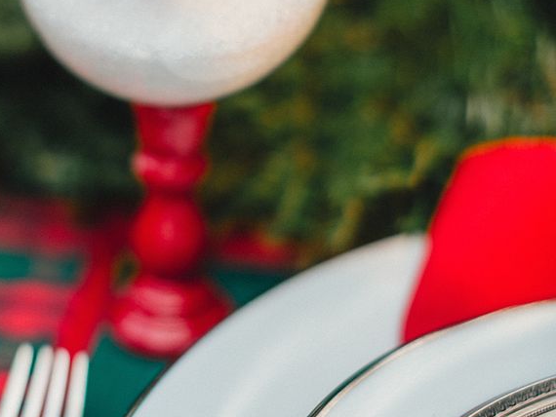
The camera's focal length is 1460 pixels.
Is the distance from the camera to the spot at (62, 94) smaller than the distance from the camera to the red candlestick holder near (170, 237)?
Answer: No
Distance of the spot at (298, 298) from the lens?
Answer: Roughly 38.7 centimetres
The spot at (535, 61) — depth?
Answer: Roughly 46.0 centimetres
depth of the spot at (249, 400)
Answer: Roughly 34.9 centimetres
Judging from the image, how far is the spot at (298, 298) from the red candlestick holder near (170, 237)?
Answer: Roughly 7.0 centimetres
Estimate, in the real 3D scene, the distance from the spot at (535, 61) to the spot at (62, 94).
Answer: Roughly 16.8 centimetres
